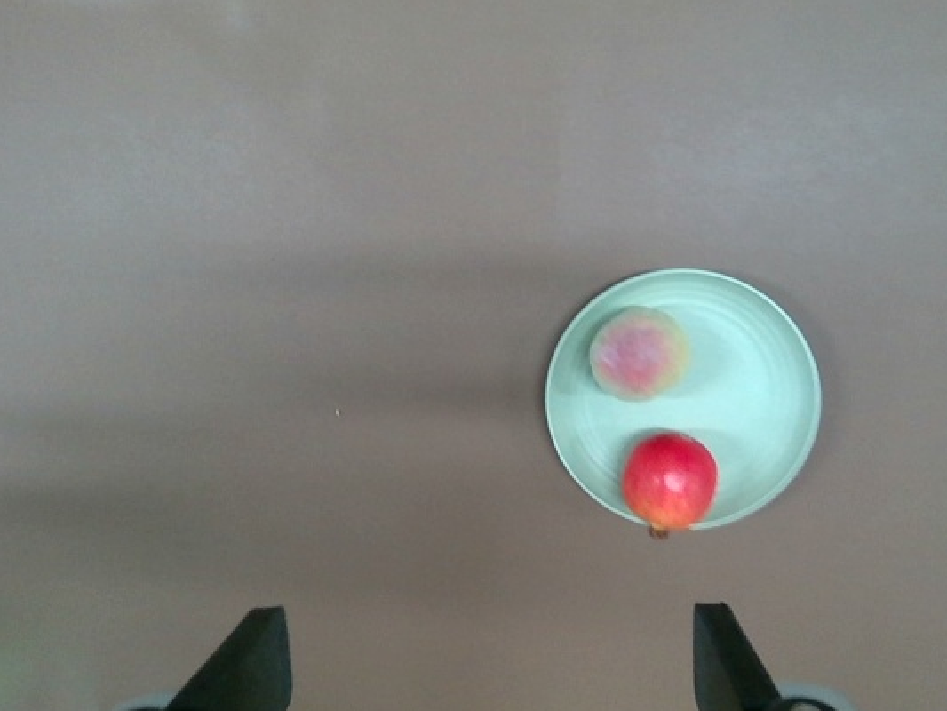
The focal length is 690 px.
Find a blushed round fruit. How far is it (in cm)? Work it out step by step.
Location: (642, 352)
Edge pixels: (590, 352), (688, 352)
Size in pixels = 688 - 590 = 98 px
Physical size: about 7.6 cm
Distance = focal length * physical size / size in pixels = 690 * 7.6 / 98 = 53.5 cm
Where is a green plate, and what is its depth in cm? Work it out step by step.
Location: (748, 397)
Edge pixels: (546, 384), (820, 411)
Size in pixels = sqrt((820 - 546)^2 + (411 - 384)^2) = 275 px
Physical size: about 22.7 cm
Distance = focal length * physical size / size in pixels = 690 * 22.7 / 275 = 57.0 cm
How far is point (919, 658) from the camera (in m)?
0.607
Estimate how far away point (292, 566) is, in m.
0.696
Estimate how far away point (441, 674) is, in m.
0.694
